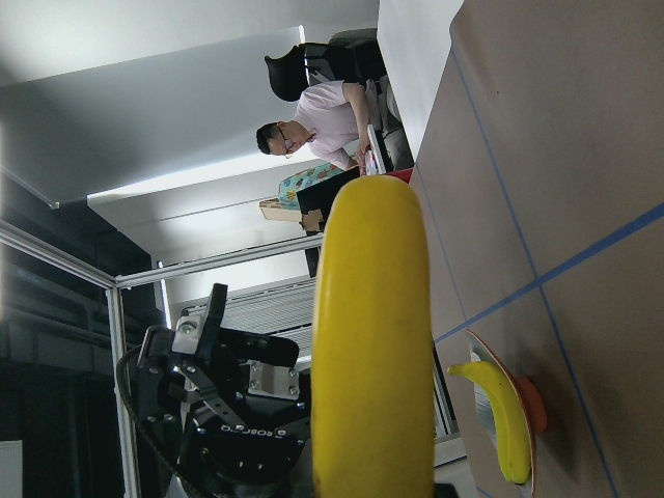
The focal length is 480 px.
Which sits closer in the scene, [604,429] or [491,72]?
[604,429]

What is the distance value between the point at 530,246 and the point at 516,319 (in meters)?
0.158

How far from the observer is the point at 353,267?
0.129 metres

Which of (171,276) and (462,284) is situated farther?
(171,276)

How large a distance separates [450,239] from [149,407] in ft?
2.695

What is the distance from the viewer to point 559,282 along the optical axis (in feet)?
1.949

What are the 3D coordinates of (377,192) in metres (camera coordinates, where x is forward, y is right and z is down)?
(0.143, 0.013, -0.016)

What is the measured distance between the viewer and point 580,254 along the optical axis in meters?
0.536

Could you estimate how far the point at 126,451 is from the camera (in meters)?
1.309

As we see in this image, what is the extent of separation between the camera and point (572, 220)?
53.6 centimetres

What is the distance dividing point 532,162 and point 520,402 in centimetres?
35.1

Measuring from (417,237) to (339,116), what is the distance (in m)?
2.491

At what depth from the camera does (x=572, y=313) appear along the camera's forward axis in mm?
583

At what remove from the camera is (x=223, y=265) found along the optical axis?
1505 mm

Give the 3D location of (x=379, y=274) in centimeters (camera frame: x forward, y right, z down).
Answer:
(12.8, 1.3, 0.7)

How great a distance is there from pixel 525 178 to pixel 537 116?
9.2cm

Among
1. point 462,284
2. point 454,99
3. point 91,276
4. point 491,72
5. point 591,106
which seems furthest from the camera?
point 91,276

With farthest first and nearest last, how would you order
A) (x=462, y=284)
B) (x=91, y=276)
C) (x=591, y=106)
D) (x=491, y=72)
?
(x=91, y=276) > (x=462, y=284) > (x=491, y=72) > (x=591, y=106)

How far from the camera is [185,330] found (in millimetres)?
287

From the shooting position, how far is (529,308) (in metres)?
0.701

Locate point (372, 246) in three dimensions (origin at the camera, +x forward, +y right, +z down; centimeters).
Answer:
(13.1, 1.1, 0.0)

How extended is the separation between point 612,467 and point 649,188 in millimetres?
358

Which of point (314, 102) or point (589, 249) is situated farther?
point (314, 102)
